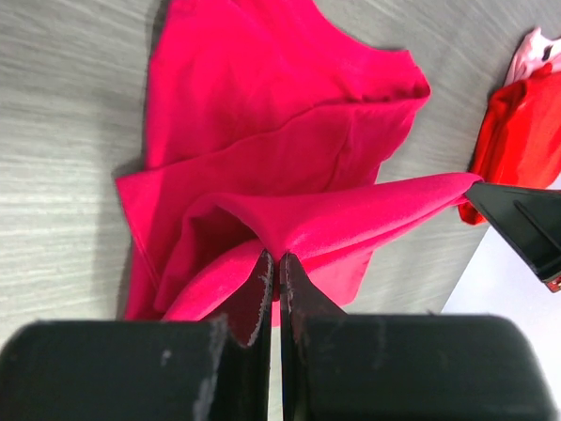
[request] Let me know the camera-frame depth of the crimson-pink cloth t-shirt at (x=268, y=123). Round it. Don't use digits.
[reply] twenty-four centimetres
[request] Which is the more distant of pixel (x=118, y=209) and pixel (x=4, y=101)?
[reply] pixel (x=118, y=209)
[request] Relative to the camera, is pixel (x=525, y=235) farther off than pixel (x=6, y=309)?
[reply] yes
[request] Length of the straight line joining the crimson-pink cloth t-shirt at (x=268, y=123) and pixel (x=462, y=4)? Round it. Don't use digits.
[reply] twenty-two centimetres
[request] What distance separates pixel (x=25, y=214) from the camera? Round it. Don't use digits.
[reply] eighteen centimetres
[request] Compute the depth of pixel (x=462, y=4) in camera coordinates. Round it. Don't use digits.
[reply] thirty-two centimetres
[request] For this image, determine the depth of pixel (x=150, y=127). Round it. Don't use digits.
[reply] twenty centimetres
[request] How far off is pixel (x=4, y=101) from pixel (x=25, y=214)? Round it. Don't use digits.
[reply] six centimetres
